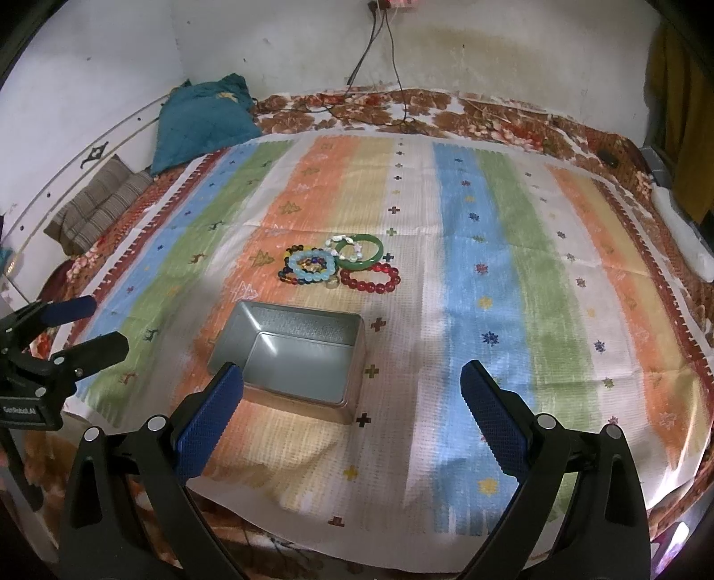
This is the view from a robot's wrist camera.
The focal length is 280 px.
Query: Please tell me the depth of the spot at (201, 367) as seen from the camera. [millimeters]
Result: ~294 mm
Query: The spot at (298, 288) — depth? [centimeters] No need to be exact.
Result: ~37 cm
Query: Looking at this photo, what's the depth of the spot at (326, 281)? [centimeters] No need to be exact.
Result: ~38 cm
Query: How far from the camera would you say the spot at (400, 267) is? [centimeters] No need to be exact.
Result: ~38 cm
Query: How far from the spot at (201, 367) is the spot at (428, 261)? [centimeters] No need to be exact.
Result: ~34 cm
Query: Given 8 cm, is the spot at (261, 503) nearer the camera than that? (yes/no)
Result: no
